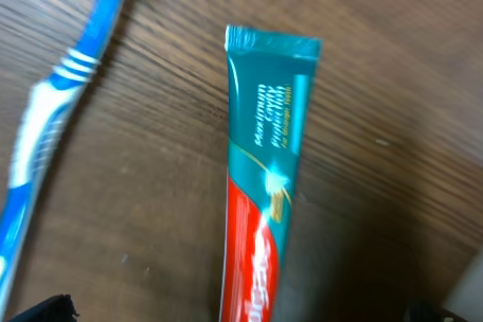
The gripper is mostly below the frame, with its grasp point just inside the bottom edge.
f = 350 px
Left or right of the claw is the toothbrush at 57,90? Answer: left
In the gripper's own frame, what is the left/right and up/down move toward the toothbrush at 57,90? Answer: left: 62 millimetres, up: 52 millimetres
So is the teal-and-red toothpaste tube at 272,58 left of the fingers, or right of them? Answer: right
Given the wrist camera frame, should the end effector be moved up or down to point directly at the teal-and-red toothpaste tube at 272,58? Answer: up
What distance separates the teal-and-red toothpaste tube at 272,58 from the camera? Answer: approximately 121 millimetres
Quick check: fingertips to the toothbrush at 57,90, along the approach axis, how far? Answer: approximately 50 millimetres
